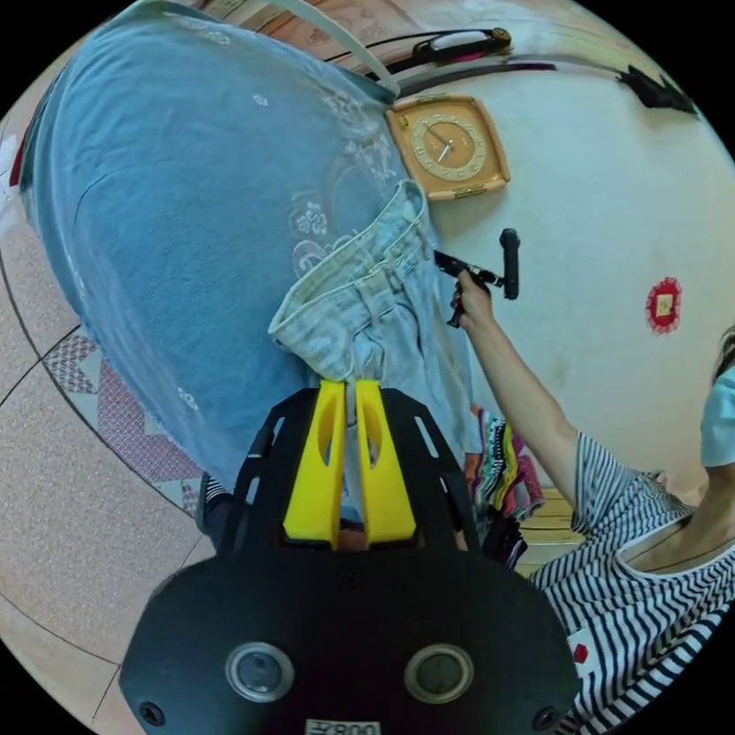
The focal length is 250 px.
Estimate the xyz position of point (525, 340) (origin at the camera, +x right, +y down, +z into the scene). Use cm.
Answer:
(71.4, -13.0, 100.0)

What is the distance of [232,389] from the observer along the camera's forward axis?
6.34 inches

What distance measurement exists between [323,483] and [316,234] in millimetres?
247

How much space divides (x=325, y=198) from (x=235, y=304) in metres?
0.19

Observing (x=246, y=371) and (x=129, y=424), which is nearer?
(x=246, y=371)

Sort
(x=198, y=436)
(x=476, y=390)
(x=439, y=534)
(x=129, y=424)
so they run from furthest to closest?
1. (x=476, y=390)
2. (x=129, y=424)
3. (x=198, y=436)
4. (x=439, y=534)

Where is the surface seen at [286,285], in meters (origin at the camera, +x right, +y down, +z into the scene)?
(-0.068, -0.070, 0.198)

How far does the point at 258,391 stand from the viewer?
0.17 metres

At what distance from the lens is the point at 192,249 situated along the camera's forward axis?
12.9 centimetres

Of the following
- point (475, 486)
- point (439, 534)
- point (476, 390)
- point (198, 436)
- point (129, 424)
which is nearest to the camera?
point (439, 534)

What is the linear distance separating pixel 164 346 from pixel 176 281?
0.04 m

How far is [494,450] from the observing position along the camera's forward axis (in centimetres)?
97.4

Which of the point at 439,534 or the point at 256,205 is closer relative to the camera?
the point at 439,534

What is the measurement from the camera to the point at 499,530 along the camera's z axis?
1.03 m

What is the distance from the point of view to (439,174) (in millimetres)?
657

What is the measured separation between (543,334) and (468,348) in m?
0.35

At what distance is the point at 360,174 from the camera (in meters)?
0.35

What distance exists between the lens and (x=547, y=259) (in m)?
0.77

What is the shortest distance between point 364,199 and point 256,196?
24.6 centimetres

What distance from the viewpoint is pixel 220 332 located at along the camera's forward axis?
15.0cm

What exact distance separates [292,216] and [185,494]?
0.68 m

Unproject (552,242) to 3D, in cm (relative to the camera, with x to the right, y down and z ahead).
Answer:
(69.6, -47.8, 72.8)

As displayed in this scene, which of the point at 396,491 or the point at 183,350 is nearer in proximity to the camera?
the point at 396,491
